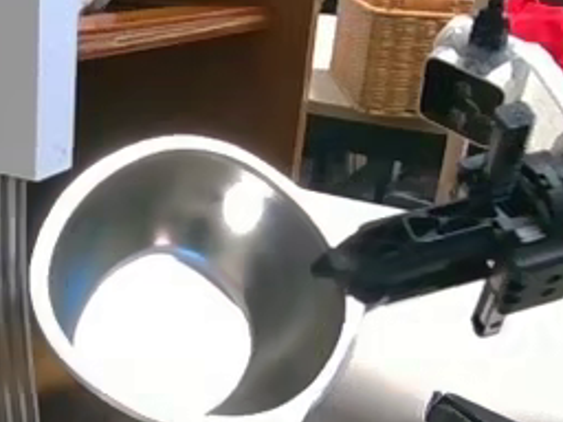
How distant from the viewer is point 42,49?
0.23m

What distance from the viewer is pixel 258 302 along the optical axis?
1.114 ft

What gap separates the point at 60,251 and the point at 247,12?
158 mm

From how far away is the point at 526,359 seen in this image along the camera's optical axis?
470 mm

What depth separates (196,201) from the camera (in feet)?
1.13

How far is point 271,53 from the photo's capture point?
42.1 cm

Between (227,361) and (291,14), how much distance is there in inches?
6.79

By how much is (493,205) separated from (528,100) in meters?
0.06

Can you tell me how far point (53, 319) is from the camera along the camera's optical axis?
0.28m

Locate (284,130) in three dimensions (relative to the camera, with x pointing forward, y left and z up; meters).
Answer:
(0.429, 0.000, 0.038)

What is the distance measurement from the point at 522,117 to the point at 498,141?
0.01 metres

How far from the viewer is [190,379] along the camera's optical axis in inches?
12.23

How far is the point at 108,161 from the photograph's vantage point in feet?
1.05

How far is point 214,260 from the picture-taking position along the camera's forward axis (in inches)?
13.65

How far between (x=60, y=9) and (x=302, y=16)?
196 millimetres

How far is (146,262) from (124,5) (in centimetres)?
12.5

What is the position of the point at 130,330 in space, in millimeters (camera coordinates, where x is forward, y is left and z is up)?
(315, 55, -44)

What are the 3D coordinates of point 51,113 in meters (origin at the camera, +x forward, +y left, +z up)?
(0.237, 0.063, 0.027)
